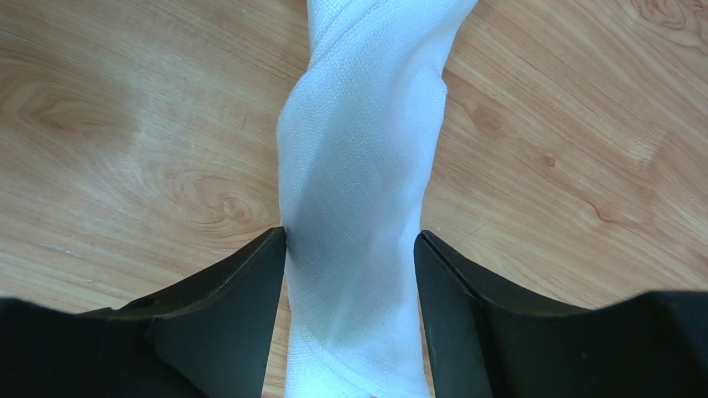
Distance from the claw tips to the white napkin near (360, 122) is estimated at 5 cm.
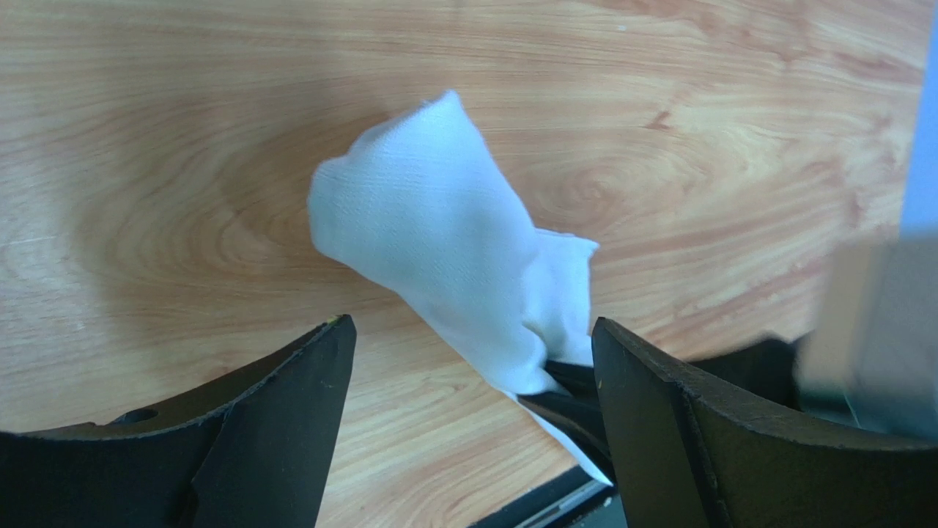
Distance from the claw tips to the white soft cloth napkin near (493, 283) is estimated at 3 cm.
